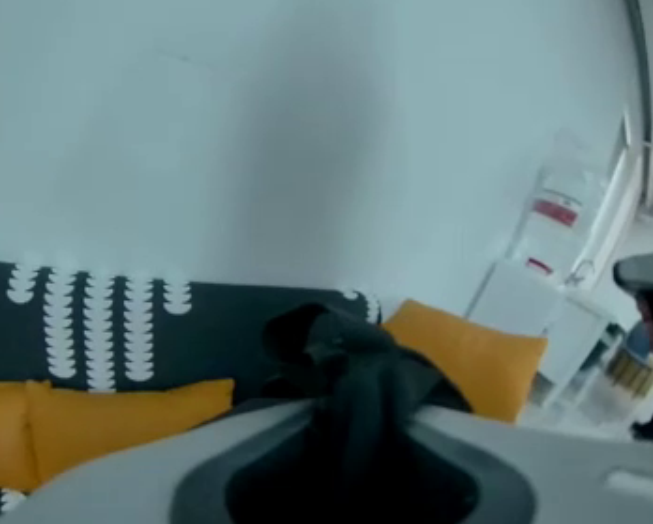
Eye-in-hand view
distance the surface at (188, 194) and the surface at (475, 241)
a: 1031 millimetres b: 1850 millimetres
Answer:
a
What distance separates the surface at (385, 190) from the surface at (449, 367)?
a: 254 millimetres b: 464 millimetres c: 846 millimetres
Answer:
b
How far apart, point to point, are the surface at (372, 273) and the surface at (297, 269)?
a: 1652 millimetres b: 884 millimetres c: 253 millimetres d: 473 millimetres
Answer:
c
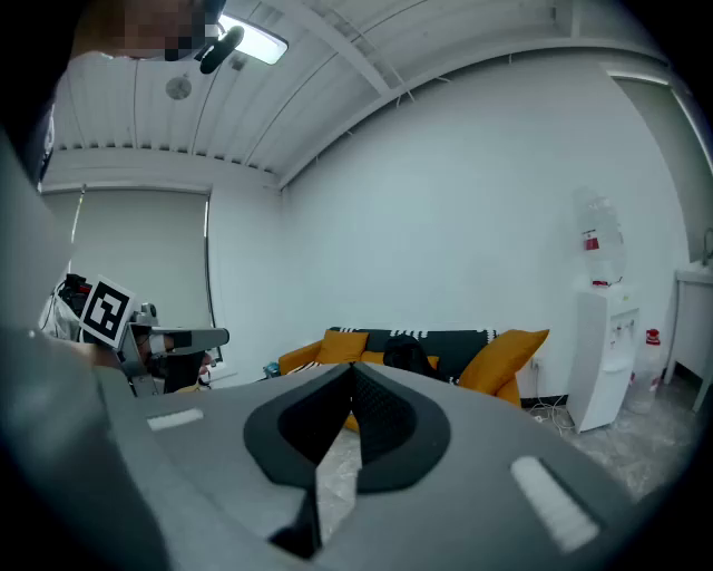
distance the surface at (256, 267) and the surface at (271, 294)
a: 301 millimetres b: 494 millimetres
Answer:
b
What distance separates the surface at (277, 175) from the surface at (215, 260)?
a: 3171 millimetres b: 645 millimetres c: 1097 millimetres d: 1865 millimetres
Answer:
d
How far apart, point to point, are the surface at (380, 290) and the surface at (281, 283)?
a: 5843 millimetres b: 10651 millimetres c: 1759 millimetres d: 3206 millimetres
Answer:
c
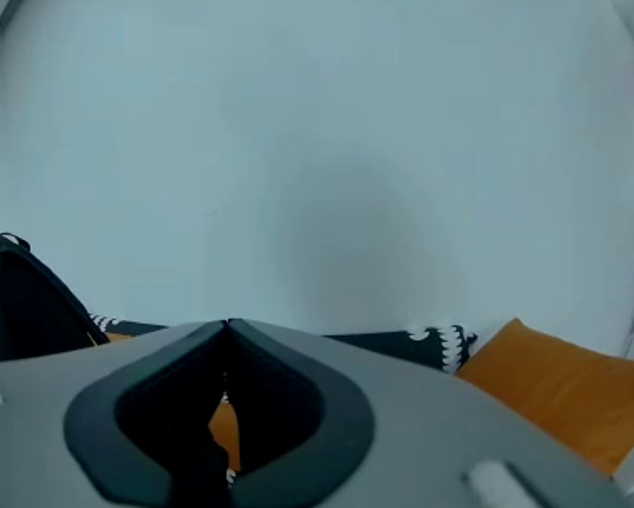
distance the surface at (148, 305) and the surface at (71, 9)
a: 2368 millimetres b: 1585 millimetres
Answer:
b
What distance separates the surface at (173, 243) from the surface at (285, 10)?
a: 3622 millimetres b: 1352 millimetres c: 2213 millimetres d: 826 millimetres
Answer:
d
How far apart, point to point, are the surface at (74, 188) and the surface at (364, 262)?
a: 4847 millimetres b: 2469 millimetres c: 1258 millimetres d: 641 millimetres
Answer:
c
